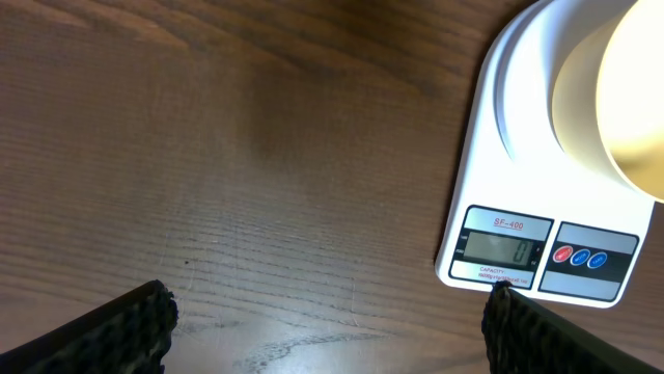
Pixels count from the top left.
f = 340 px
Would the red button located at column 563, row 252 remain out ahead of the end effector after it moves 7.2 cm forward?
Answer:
yes
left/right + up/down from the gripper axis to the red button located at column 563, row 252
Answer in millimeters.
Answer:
Aligning the claw with the red button located at column 563, row 252 in the tool frame takes 168 mm to the right and 78 mm down.
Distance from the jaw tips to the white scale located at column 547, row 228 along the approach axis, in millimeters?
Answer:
About 132 mm along the axis.
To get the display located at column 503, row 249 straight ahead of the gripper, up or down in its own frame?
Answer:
In the gripper frame, the vertical direction toward the display located at column 503, row 249 is down.
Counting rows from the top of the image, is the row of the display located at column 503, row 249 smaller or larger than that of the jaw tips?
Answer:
The row number is smaller for the display located at column 503, row 249.
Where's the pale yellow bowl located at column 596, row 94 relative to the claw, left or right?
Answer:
Right.
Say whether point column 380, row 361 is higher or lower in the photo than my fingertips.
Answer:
Point column 380, row 361 is lower in the photo.
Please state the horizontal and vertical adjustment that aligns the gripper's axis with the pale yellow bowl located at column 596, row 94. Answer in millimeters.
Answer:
Move the gripper 131 mm to the right and 41 mm up.
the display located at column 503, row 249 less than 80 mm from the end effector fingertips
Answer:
no
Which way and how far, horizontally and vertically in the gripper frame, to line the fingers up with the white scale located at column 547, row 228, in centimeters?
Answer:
The in-plane displacement from the gripper axis to the white scale located at column 547, row 228 amounts to 15.2 cm to the right and 5.9 cm down.
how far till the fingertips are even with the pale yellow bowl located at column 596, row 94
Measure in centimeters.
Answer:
Still 10.0 cm.
